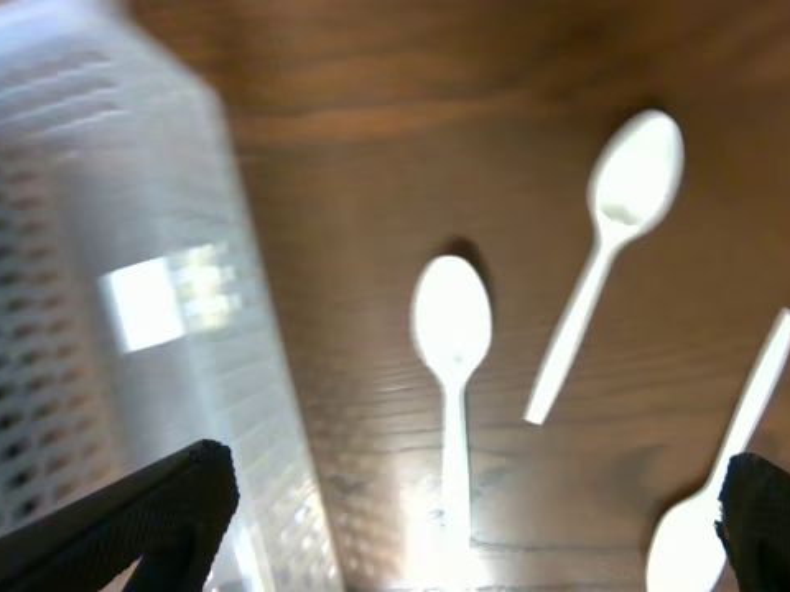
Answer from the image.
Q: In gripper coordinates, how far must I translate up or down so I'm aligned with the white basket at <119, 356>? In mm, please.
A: Move the gripper 82 mm down.
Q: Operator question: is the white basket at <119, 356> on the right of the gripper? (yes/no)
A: No
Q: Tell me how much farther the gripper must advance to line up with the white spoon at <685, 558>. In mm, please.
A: Still 122 mm.
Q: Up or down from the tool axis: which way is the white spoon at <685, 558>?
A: Go down.
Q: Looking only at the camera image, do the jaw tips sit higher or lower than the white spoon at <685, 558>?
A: The jaw tips are higher in the camera image.
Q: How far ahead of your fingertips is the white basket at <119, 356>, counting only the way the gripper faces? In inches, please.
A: 7.1 in forward.
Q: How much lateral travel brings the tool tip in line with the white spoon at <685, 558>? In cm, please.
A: From here, 10.9 cm right.
